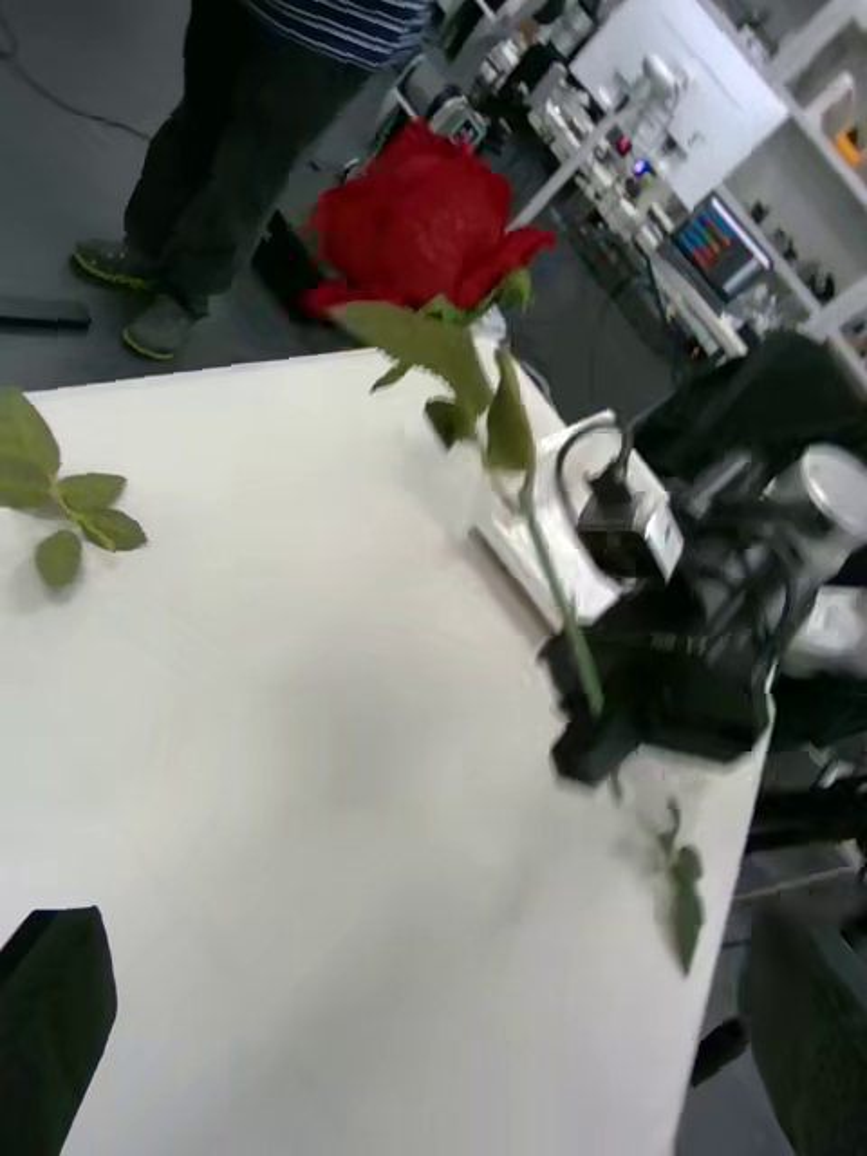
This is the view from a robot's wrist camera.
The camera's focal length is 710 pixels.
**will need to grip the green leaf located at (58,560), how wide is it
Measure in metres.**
approx. 0.026 metres

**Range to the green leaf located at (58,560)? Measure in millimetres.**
approx. 437 millimetres

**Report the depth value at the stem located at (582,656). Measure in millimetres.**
approx. 371 millimetres

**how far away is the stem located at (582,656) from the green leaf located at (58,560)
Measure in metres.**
approx. 0.321 metres

